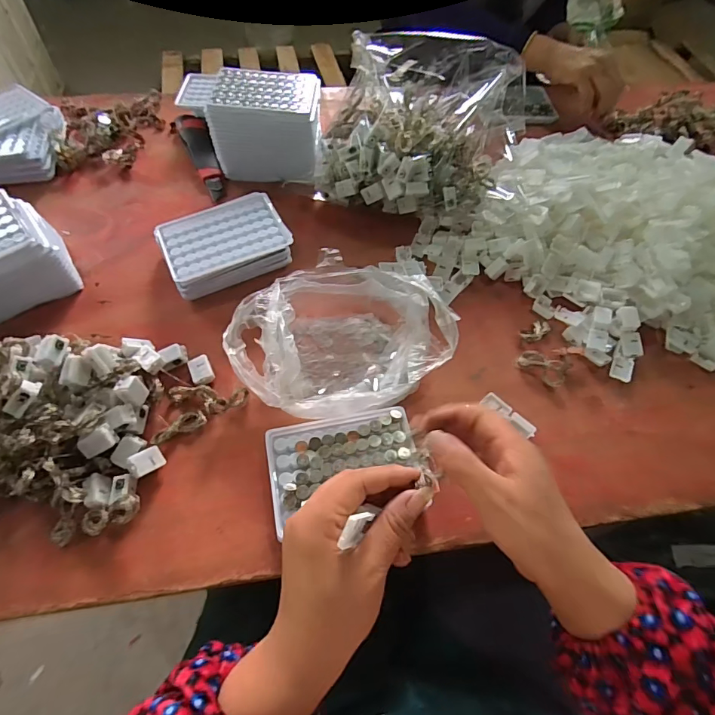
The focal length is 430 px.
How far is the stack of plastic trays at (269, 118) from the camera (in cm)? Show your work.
Edge pixels: (205, 120), (319, 120)
Real size ≈ 14.9 cm
Apparent size = 319 − 205 = 114 px
Depth = focal length × real size ÷ apparent size = 430 × 14.9 ÷ 114 = 56.2 cm
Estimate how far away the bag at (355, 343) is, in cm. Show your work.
Edge pixels: (222, 343), (458, 343)
Real size ≈ 23.5 cm
Apparent size = 458 − 222 = 236 px
Depth = focal length × real size ÷ apparent size = 430 × 23.5 ÷ 236 = 42.8 cm
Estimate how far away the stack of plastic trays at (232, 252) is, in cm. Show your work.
Edge pixels: (167, 268), (285, 225)
Real size ≈ 14.4 cm
Apparent size = √((285 − 167)² + (268 − 225)²) = 126 px
Depth = focal length × real size ÷ apparent size = 430 × 14.4 ÷ 126 = 49.1 cm
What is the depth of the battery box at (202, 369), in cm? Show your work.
Edge pixels: (196, 357), (207, 384)
Real size ≈ 2.9 cm
Apparent size = √((207 − 196)² + (384 − 357)²) = 29 px
Depth = focal length × real size ÷ apparent size = 430 × 2.9 ÷ 29 = 43.0 cm
